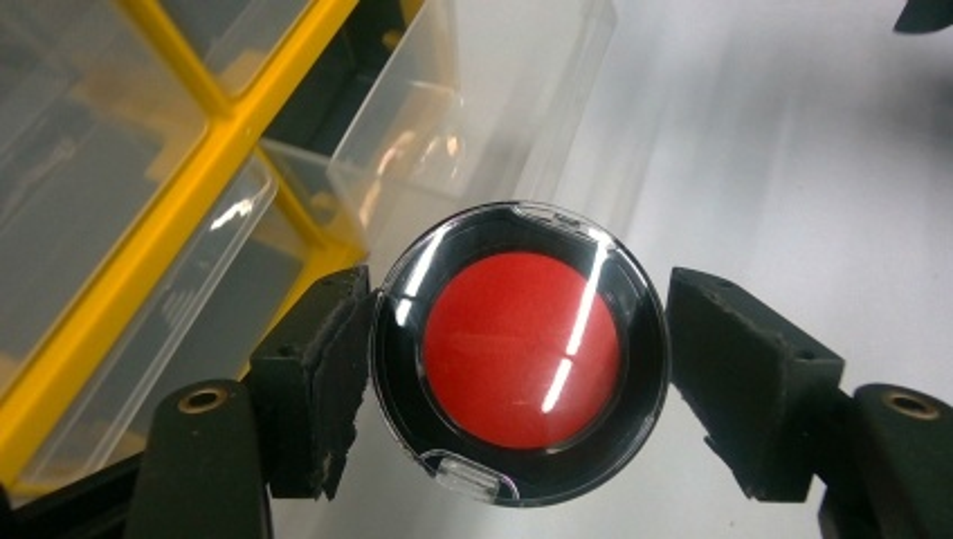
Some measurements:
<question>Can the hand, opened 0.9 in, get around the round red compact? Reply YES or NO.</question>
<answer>NO</answer>
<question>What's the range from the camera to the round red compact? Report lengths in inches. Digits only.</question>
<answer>3.4</answer>
